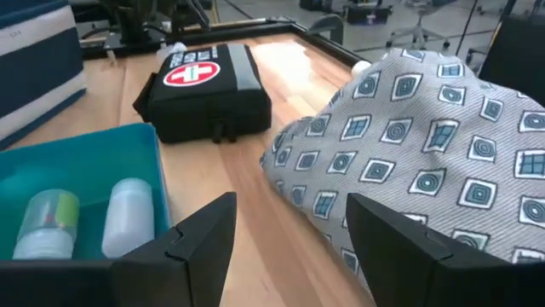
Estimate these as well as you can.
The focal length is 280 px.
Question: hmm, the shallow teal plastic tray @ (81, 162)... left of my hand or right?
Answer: left

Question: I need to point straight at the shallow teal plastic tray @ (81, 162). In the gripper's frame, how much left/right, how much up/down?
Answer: 0.170 m left / 0.032 m down

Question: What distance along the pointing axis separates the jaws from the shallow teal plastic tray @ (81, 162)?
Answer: about 0.120 m

